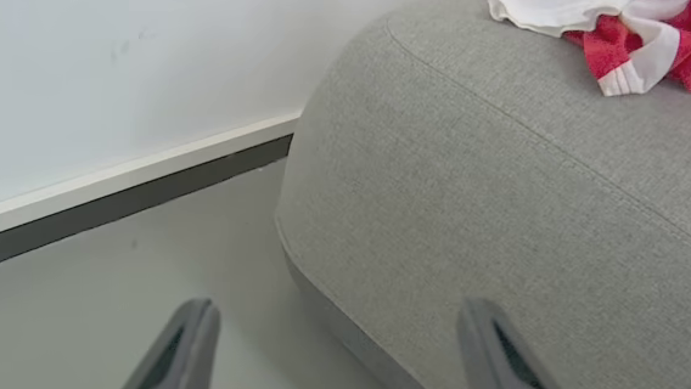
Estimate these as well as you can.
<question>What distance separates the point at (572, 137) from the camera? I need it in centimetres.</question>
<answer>Approximately 39 cm.</answer>
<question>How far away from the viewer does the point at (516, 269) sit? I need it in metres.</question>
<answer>Roughly 0.39 m from the viewpoint.</answer>
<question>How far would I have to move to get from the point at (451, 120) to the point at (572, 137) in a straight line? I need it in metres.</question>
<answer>They're about 0.08 m apart.</answer>
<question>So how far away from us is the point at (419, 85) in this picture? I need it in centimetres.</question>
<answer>The point at (419, 85) sits about 43 cm away.</answer>
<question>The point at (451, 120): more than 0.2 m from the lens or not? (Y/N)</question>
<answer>Y</answer>
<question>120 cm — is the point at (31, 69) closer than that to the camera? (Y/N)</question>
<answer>Y</answer>
